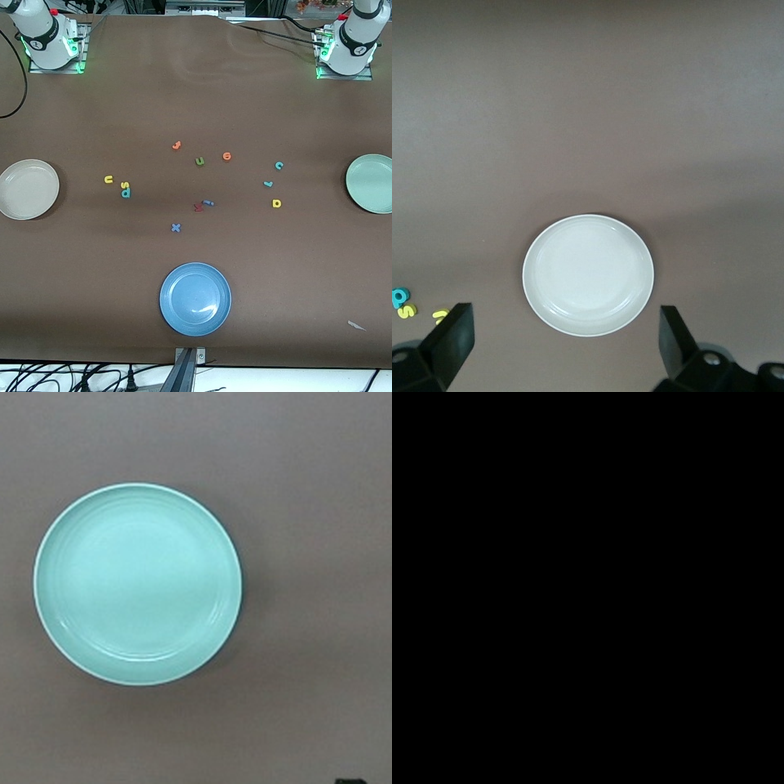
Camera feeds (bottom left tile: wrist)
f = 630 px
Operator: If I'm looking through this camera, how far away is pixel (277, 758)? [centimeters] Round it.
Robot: about 66 cm
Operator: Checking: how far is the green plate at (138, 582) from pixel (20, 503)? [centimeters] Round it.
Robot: about 14 cm
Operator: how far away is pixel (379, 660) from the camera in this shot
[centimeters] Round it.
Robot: about 64 cm
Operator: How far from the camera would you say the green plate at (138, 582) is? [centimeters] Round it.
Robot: about 62 cm
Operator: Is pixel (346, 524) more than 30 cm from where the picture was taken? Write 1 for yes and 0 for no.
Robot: 1
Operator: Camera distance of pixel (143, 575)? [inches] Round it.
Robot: about 24 in
